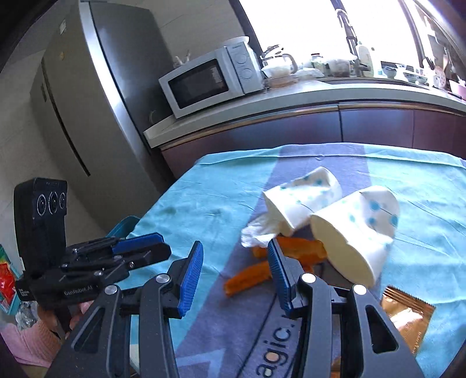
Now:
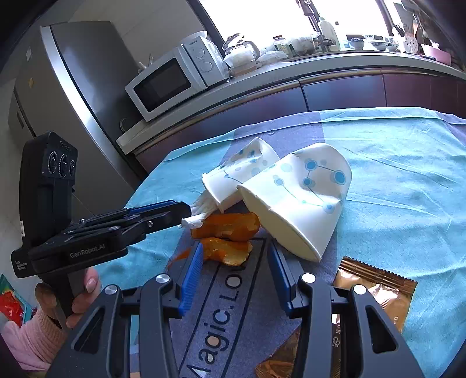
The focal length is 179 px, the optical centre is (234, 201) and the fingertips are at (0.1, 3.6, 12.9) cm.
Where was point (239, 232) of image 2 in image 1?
[307, 258]
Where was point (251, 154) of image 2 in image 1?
[318, 183]
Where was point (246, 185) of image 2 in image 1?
[322, 216]
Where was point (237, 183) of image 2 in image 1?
[310, 211]
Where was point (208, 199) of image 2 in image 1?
[275, 221]
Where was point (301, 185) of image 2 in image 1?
[366, 222]
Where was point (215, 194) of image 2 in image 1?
[289, 219]
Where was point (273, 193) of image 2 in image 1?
[349, 228]
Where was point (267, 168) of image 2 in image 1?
[337, 201]
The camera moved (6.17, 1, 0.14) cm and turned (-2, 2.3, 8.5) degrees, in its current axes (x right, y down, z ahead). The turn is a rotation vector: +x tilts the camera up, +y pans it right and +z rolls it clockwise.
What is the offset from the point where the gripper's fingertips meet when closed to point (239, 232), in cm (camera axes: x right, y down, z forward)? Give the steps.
Match in image 1: (307, 258)
Lens distortion: too large to triangulate
Depth by eye ≈ 14.9 cm
Right of the camera = (x - centre x) * depth / focal length = (239 - 234) * 14.9 / 179 = 0.4 cm
Down from the camera = (y - centre y) * depth / focal length = (232 - 201) * 14.9 / 179 = 2.6 cm
From the fingertips = (right, down, depth) - fingertips = (0.4, 2.6, 14.9) - (0.1, 3.6, 12.9) = (0.3, -1.0, 2.0) cm
Between the fingers? no
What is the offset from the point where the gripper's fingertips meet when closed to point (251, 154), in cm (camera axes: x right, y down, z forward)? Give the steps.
Match in image 1: (318, 183)
Lens distortion: too large to triangulate
Depth by eye ≈ 17.9 cm
Right of the camera = (x - centre x) * depth / focal length = (251 - 234) * 17.9 / 179 = 1.7 cm
Down from the camera = (y - centre y) * depth / focal length = (154 - 201) * 17.9 / 179 = -4.7 cm
From the fingertips = (right, down, depth) - fingertips = (1.7, -4.7, 17.9) - (0.1, 3.6, 12.9) = (1.6, -8.3, 5.0) cm
Between the fingers? no
